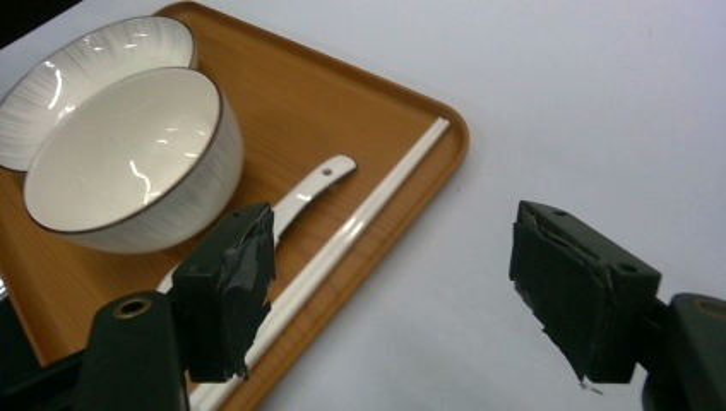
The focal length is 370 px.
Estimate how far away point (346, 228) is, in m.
0.213
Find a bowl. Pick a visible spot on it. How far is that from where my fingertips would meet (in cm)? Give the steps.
Where the fingertips would meet: pixel (391, 226), depth ~ 11.2 cm
Bowl: pixel (132, 177), depth ~ 23.7 cm
Ahead = object depth - fingertip depth = 23.7 - 11.2 = 12.5 cm
Right of the fingertips ~ -15.6 cm
Down from the fingertips ~ -2.4 cm
Distance = sqrt(ahead**2 + right**2 + down**2) = sqrt(12.5**2 + (-15.6)**2 + (-2.4)**2) = 20.1 cm
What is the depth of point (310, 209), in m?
0.228
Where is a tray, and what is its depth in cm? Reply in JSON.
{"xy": [319, 110], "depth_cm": 27.4}
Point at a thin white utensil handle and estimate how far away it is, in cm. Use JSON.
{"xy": [209, 394], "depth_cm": 18.3}
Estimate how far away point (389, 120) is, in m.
0.254
